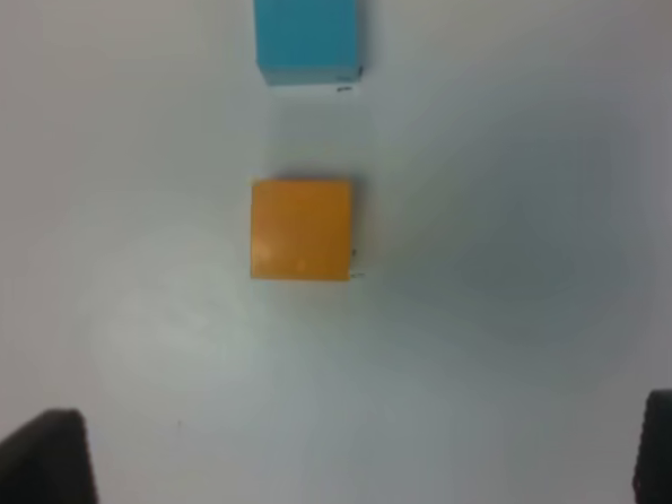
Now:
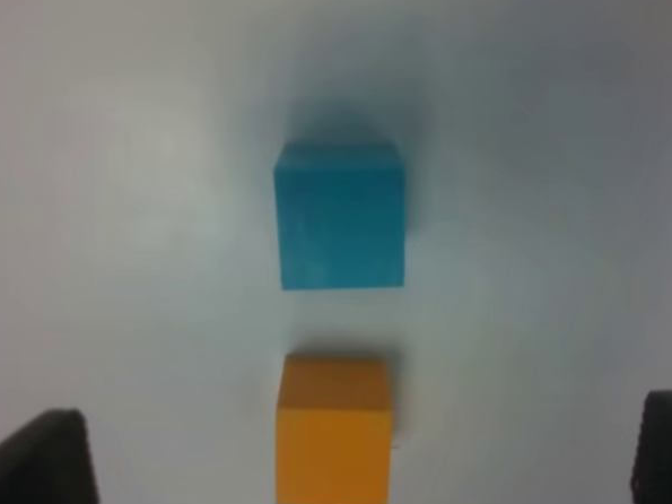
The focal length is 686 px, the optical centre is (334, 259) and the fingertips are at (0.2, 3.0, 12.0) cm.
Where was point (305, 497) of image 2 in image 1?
[275, 268]
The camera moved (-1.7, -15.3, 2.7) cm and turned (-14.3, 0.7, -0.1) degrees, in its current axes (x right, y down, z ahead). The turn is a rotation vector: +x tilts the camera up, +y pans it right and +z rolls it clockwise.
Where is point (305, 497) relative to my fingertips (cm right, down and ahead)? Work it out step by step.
In image 1: (275, 268)
Lens distortion: small
Corrected for the turn = (275, 268) rotated by (14.3, -0.7, 0.1) degrees = (265, 93)
Disparity in y = 93 - 497 = -404 px
Pixels from centre = 93 - 259 = -166 px
Depth = (focal length * move down - pixels from centre * move ahead) / disparity = (686 * (-15.3) - (-166) * 2.7) / (-404) = (-10495.8 - (-448.2)) / (-404) = -10047.6 / (-404) = 24.9 cm
Right of the camera = (x - centre x) * depth / focal length = (305 - 334) * 24.9 / 686 = -1.1 cm
Down from the camera = (y - centre y) * depth / focal length = (497 - 259) * 24.9 / 686 = 8.6 cm
From the fingertips = (right, down, depth) - fingertips = (-1.1, 8.6, 24.9) - (0.2, 3.0, 12.0) = (-1.3, 5.6, 12.9) cm
Is that point where the fingertips would close? no
